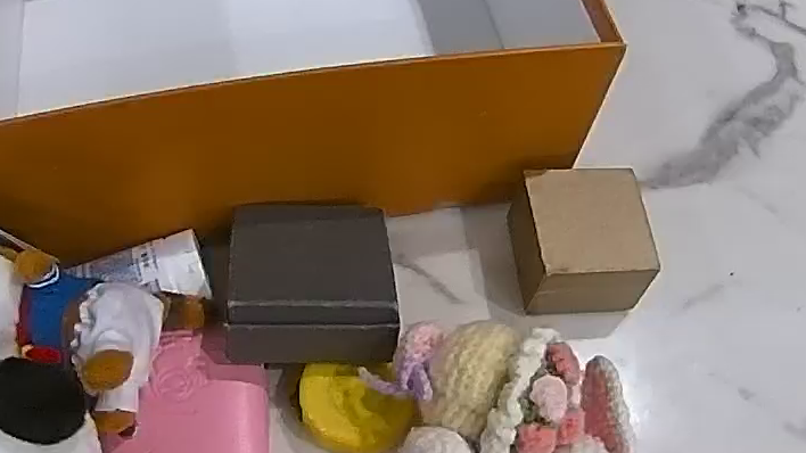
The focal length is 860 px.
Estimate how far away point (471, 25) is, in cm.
46.6
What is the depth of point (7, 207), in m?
0.348
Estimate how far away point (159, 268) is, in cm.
37.0
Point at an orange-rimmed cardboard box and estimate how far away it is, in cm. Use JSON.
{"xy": [196, 18], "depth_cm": 46.1}
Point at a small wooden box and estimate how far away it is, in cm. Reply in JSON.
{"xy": [582, 239], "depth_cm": 38.2}
